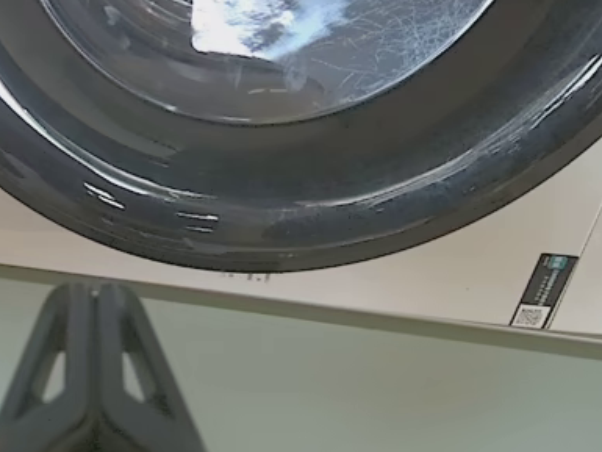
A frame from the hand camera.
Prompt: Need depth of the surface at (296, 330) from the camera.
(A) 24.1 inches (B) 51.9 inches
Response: A

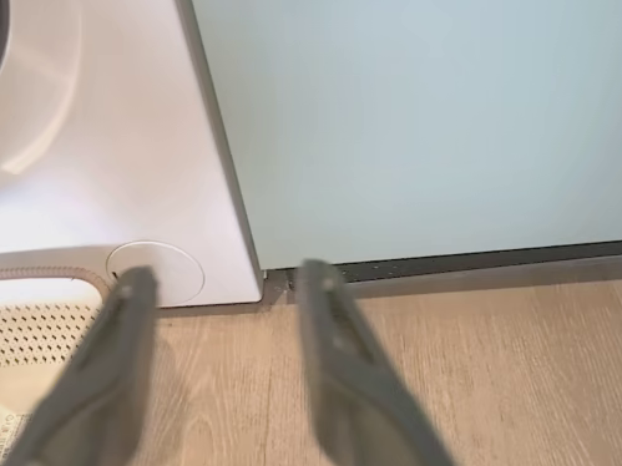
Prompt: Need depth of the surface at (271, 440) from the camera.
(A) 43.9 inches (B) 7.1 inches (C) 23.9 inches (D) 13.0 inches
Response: C

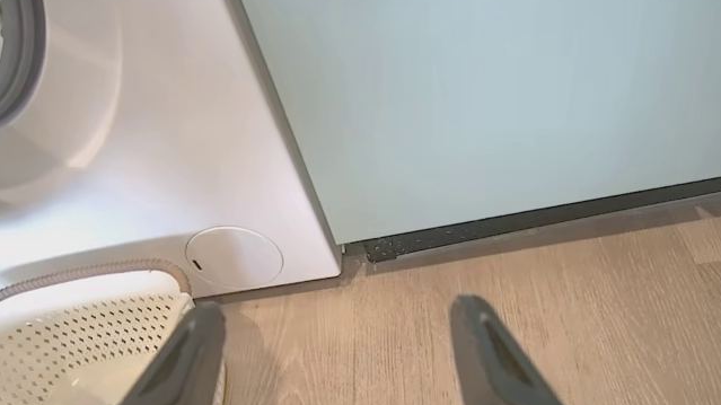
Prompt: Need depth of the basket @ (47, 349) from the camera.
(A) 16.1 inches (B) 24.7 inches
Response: B

